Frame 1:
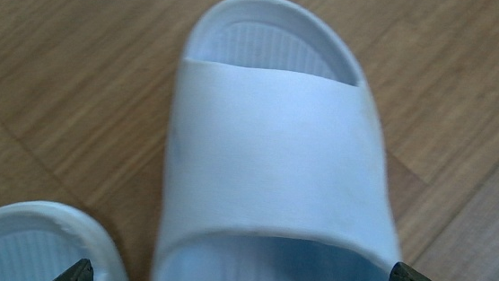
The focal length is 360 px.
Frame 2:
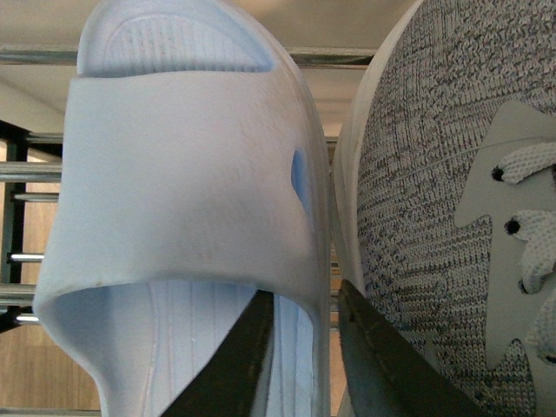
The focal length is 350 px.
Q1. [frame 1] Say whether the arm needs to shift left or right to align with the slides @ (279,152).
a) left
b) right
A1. b

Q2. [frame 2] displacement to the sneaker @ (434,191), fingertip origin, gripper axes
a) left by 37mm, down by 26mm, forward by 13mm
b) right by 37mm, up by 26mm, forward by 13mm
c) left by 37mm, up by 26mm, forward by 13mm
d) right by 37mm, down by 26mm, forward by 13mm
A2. b

